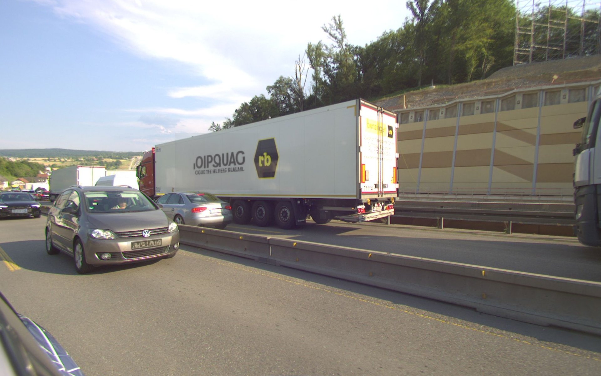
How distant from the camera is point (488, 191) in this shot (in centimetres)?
4034

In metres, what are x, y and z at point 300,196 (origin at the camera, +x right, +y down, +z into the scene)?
(0.15, 0.31, 10.53)

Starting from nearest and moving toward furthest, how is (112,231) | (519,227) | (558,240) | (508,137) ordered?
(112,231), (558,240), (519,227), (508,137)

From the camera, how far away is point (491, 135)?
146 feet

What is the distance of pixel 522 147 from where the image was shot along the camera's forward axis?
42088 mm

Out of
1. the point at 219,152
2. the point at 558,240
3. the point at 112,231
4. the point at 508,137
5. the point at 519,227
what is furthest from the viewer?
the point at 508,137

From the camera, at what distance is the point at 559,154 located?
130 ft

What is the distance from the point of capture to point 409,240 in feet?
27.8

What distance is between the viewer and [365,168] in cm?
944

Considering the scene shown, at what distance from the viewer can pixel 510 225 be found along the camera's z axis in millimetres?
10121

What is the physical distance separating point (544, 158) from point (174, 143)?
45.5m

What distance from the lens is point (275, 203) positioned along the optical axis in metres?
12.1

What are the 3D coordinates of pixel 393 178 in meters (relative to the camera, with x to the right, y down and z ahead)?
(3.31, -0.30, 10.61)

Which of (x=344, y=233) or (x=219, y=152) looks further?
(x=219, y=152)

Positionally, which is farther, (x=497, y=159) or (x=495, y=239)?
(x=497, y=159)

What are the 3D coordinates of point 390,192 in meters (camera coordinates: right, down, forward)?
(3.14, 0.18, 10.41)

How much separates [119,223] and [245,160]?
21.4ft

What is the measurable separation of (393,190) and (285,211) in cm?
385

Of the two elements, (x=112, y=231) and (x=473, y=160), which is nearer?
(x=112, y=231)

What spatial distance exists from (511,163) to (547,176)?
428 centimetres

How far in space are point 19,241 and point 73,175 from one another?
26871 mm

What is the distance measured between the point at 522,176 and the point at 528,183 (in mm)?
1168

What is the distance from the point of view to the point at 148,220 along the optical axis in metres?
7.14
